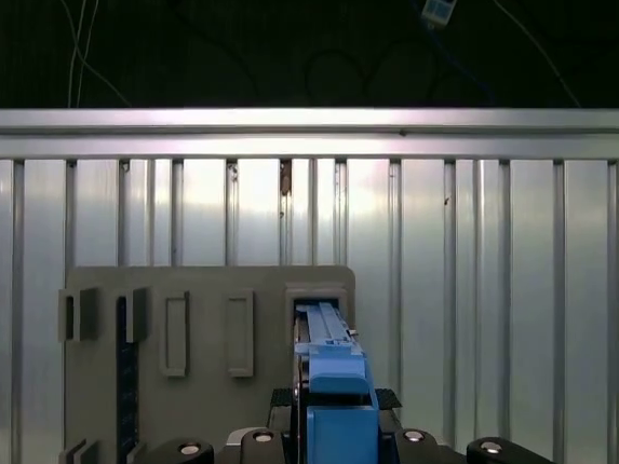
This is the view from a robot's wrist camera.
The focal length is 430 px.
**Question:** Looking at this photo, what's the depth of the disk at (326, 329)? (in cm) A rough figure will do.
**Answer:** Roughly 19 cm from the viewpoint.

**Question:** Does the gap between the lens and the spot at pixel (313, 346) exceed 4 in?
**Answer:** yes

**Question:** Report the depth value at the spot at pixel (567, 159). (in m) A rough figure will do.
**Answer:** It's about 0.32 m away.

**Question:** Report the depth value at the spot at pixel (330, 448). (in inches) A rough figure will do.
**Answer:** I'd estimate 5 in.

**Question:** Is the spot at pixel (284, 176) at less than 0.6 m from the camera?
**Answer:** yes

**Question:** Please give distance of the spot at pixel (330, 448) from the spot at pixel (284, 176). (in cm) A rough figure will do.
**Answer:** 23 cm

